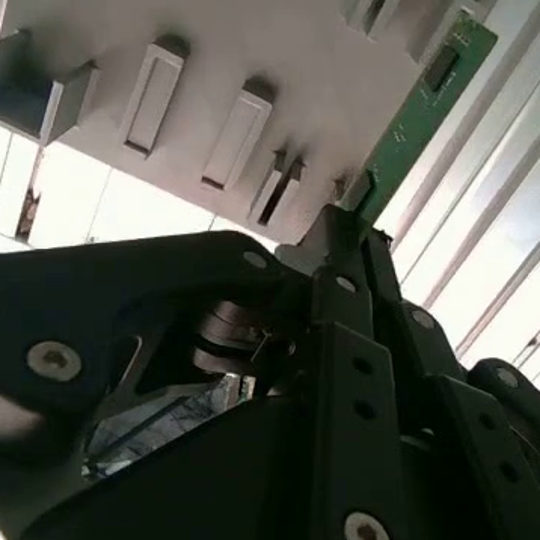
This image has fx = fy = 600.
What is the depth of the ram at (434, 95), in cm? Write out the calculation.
Physical span ≈ 5.7 cm
Edge pixels: (359, 213), (480, 24)
Apparent span = √((480 - 359)² + (213 - 24)²) = 224 px
Distance from the camera = focal length · physical span / apparent span = 600 · 5.7 / 224 = 15.3 cm
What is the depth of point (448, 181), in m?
0.333
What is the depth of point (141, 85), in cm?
29.3
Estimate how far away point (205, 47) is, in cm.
29.3
